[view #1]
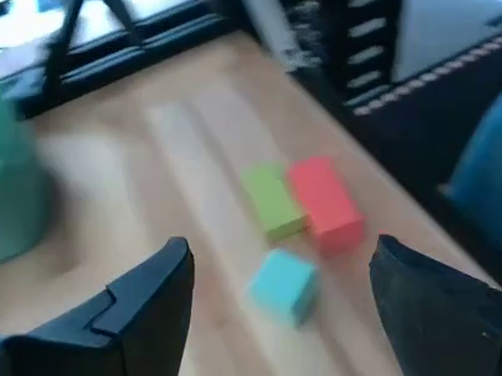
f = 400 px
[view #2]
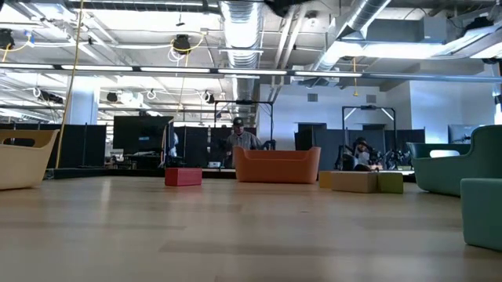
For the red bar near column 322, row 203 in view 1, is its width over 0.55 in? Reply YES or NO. YES.
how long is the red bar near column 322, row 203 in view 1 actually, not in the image About 2.8 in.
